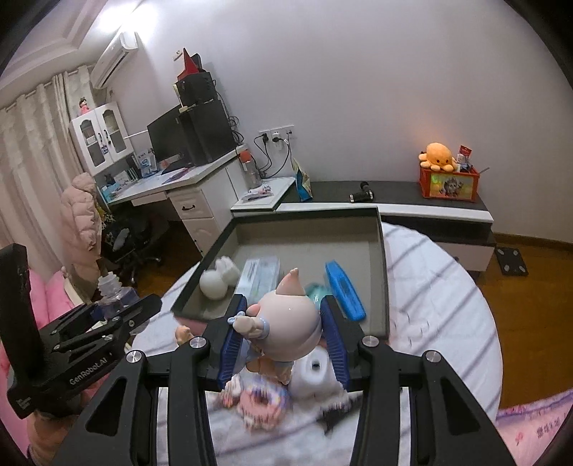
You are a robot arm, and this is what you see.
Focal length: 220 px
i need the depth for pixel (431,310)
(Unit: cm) About 22.7 cm
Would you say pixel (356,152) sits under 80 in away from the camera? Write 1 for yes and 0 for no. 1
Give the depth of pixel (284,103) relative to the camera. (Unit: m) About 1.120 m
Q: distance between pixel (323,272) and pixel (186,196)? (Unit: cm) About 107.1 cm
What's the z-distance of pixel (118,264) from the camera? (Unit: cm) About 181.6 cm
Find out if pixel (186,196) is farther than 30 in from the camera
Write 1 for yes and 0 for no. 1
